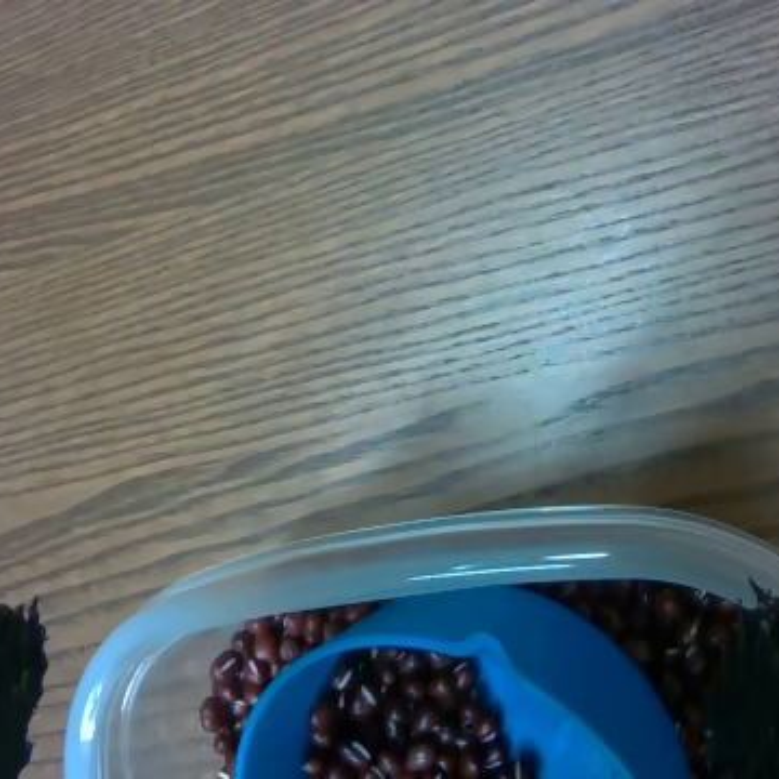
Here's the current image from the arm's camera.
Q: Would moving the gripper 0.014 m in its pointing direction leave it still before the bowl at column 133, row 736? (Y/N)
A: Y
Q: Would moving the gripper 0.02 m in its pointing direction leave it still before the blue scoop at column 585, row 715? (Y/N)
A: N
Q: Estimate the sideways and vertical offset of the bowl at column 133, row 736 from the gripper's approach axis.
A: left 5.6 cm, down 6.1 cm
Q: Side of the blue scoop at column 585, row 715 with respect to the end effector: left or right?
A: right
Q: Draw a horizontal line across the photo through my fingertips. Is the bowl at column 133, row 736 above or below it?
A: below
